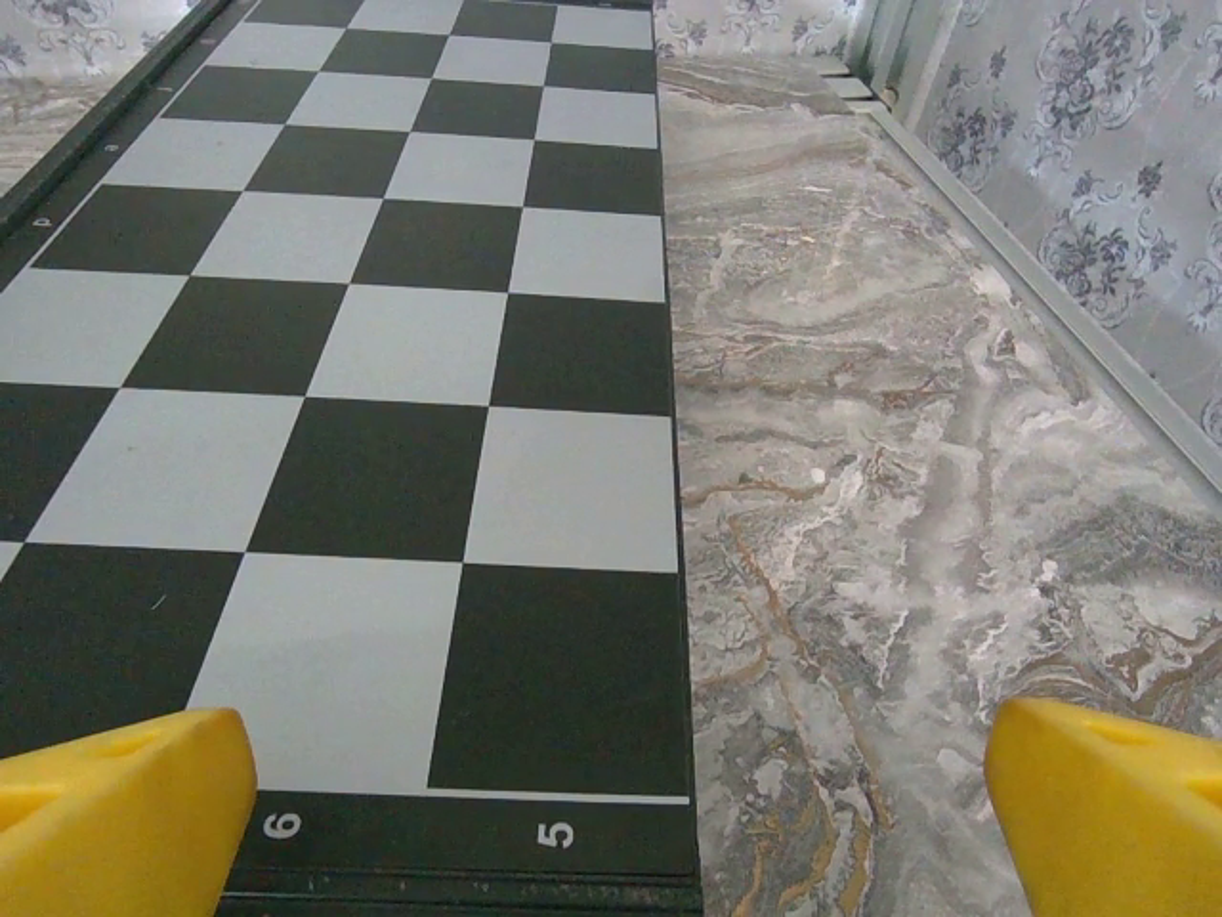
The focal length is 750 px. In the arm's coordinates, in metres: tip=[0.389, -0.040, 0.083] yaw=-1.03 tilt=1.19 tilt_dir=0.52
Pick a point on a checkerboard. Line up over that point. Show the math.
Checkerboard: pixel (382, 344)
Where the gripper would land: (613, 805)
Gap right in the image ≈ -0.052 m
Gap up in the image ≈ 0.099 m
Image right, in the arm's axes = (cos(yaw), sin(yaw)) = (cos(-1.03), sin(-1.03)) = (0.515, -0.857)
Image up, in the arm's axes = (-sin(yaw), cos(yaw)) = (0.857, 0.515)
Move = gap right × image right + gap up × image up = -0.052 × (0.515, -0.857) + 0.099 × (0.857, 0.515) = (0.058, 0.096) m
Goal = tip + move = (0.389, -0.040) + (0.058, 0.096) = (0.447, 0.056) m
Distance to move = √(0.058² + 0.096²) = 0.112 m
Already lined up (within 0.02 m)? 0.112 ≥ 0.02, so no
